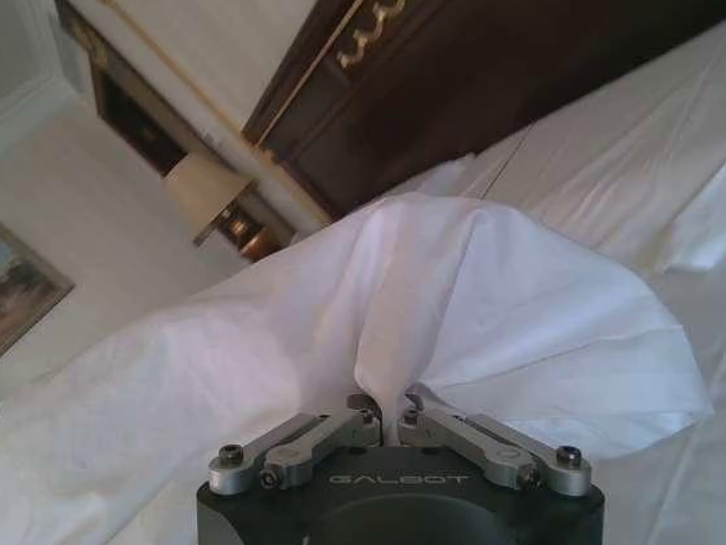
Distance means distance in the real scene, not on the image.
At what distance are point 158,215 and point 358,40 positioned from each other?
8.654 ft

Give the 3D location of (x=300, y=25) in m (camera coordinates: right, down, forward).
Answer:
(-0.174, -0.691, 1.423)

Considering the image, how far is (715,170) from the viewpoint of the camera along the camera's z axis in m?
0.496

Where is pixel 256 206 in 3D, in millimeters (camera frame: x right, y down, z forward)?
(-563, -347, 2685)

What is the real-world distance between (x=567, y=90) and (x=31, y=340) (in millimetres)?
3318

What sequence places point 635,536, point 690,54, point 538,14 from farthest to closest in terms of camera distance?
point 538,14
point 690,54
point 635,536

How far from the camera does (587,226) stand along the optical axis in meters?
0.634

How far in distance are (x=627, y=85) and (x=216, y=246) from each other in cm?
321.3

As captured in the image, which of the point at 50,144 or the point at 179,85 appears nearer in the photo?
the point at 179,85

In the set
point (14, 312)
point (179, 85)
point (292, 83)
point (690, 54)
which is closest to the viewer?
point (690, 54)

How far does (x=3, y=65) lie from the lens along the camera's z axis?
2.852 meters

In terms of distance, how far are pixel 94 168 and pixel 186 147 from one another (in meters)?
1.081

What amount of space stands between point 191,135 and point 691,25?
224.9 centimetres

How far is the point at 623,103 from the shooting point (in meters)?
0.736

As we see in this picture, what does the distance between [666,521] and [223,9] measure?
172.5 cm

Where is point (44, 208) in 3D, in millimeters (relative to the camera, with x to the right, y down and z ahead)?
(-2037, -411, 3194)

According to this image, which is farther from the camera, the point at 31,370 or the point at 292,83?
the point at 31,370

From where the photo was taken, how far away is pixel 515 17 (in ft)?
3.142

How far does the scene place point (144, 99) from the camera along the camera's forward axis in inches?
100.26

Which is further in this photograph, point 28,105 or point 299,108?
point 28,105

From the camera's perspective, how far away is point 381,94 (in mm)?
1361

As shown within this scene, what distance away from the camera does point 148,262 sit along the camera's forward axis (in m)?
3.426

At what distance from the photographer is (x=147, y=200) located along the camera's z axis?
346.6cm
